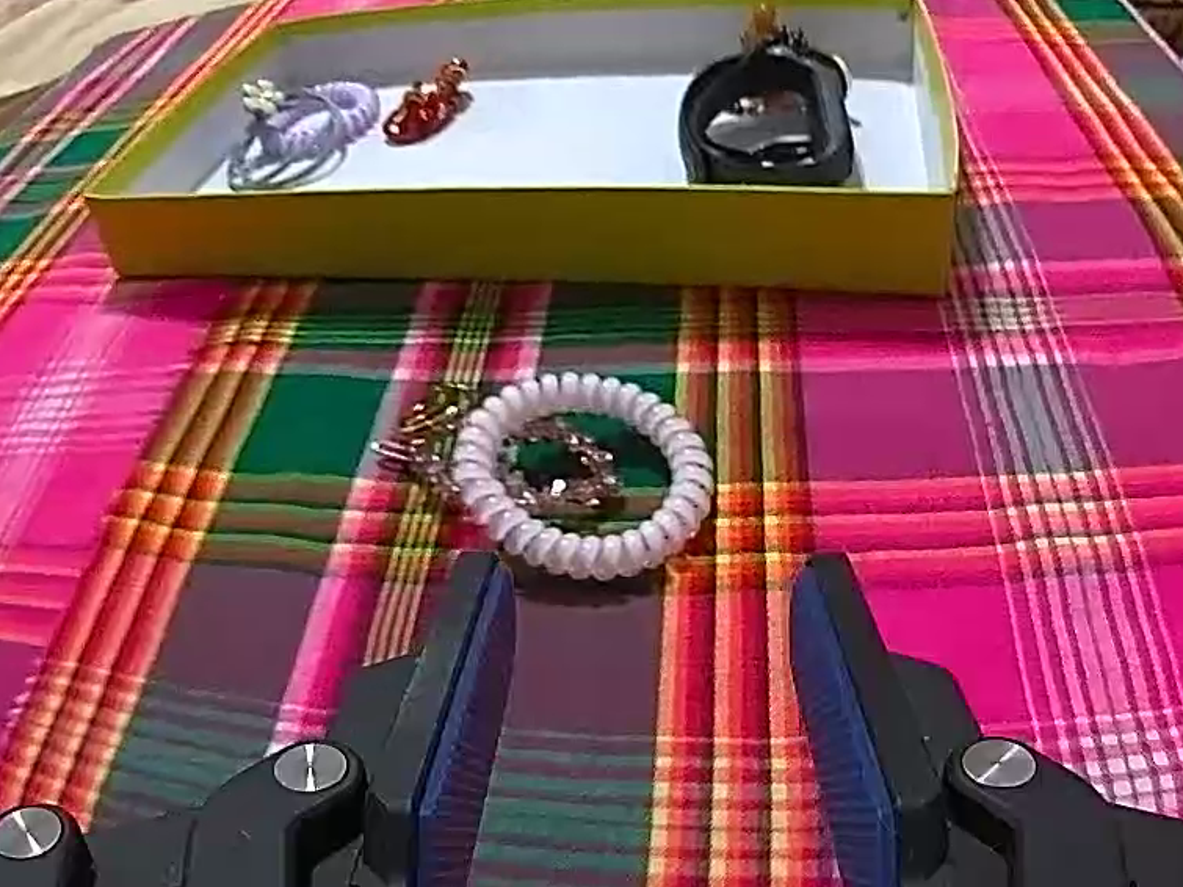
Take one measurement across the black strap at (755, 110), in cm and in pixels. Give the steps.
Actual span ≈ 5.3 cm
Endpoints: (680, 110), (846, 110)
Apparent span = 846 - 680 = 166 px
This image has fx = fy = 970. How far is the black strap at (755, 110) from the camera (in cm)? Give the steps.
Distance from the camera = focal length × actual span / apparent span = 970 × 5.3 / 166 = 31.0 cm
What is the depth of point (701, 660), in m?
0.18
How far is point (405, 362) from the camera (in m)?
0.26
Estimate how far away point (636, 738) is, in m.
0.17
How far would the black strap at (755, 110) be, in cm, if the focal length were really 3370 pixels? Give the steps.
Distance from the camera = focal length × actual span / apparent span = 3370 × 5.3 / 166 = 107.6 cm
